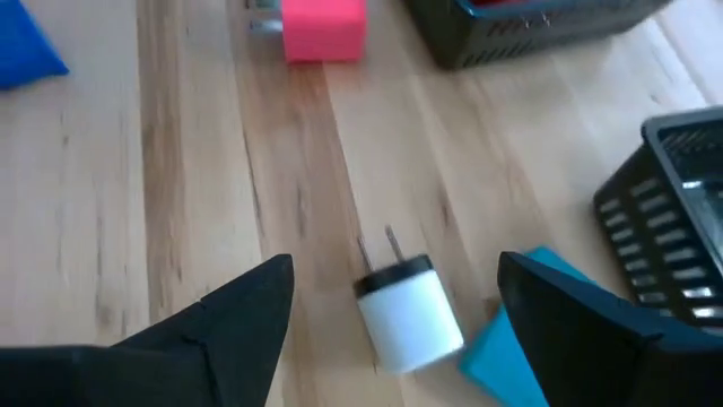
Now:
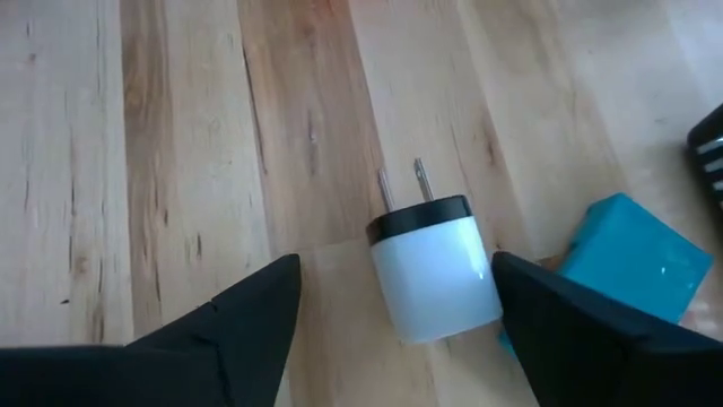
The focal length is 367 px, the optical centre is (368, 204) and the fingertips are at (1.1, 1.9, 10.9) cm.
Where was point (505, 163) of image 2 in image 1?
[457, 224]
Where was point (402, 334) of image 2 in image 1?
[388, 367]
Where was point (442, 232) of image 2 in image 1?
[413, 285]
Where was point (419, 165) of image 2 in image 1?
[390, 229]
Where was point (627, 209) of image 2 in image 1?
[548, 260]
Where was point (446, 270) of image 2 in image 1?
[419, 315]
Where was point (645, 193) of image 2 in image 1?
[564, 244]
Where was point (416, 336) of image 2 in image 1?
[400, 368]
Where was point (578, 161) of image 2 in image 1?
[514, 219]
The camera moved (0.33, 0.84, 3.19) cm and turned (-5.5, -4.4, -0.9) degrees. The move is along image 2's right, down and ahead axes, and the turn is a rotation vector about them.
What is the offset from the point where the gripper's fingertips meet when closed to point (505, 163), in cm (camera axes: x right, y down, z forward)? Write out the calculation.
In image 1: (457, 224)
Lens distortion: small
Without the rotation = (457, 224) rotated by (5.5, 4.4, 0.9) degrees = (487, 190)
Parallax in y = 190 − 163 = 27 px
Pixels from centre = 190 − 204 = -14 px
Depth = (focal length × move down − pixels from centre × move ahead) / parallax = (367 × 0.84 − (-14) × 3.19) / 27 = (308.28 − (-44.66)) / 27 = 352.94 / 27 = 13.1 cm
Right of the camera = (x − centre x) × depth / focal length = (505 − 368) × 13.1 / 367 = 4.9 cm
Down from the camera = (y − centre y) × depth / focal length = (163 − 204) × 13.1 / 367 = -1.5 cm
From the fingertips = (right, down, depth) − fingertips = (4.9, -1.5, 13.1) − (1.1, 1.9, 10.9) = (3.8, -3.4, 2.2) cm
Between the fingers? no
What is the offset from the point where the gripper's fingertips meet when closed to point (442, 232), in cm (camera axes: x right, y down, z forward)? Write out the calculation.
In image 1: (413, 285)
Lens distortion: small
Without the rotation = (413, 285) rotated by (5.5, 4.4, 0.9) degrees = (440, 250)
Parallax in y = 250 − 232 = 18 px
Pixels from centre = 250 − 204 = 46 px
Depth = (focal length × move down − pixels from centre × move ahead) / parallax = (367 × 0.84 − 46 × 3.19) / 18 = (308.28 − 146.74) / 18 = 161.54 / 18 = 9.0 cm
Right of the camera = (x − centre x) × depth / focal length = (442 − 368) × 9.0 / 367 = 1.8 cm
Down from the camera = (y − centre y) × depth / focal length = (232 − 204) × 9.0 / 367 = 0.7 cm
From the fingertips = (right, down, depth) − fingertips = (1.8, 0.7, 9.0) − (1.1, 1.9, 10.9) = (0.7, -1.2, -1.9) cm
Between the fingers? maybe
